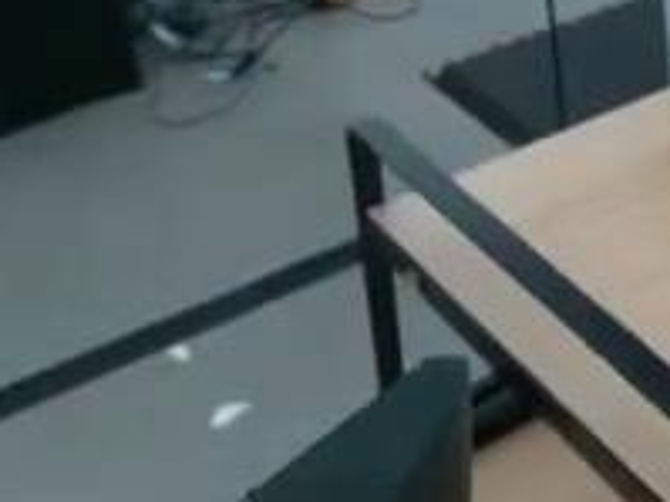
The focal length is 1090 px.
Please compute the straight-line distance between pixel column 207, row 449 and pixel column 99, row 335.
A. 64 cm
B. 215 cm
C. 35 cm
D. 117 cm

C

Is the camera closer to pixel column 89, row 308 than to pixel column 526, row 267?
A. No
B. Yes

A

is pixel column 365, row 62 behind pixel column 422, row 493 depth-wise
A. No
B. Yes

B

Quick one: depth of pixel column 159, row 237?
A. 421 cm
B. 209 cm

B

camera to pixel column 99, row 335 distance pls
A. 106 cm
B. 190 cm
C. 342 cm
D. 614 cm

B

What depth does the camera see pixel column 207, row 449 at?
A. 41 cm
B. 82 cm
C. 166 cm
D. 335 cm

C

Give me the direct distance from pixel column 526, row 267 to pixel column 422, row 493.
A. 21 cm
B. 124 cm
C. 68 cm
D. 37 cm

A

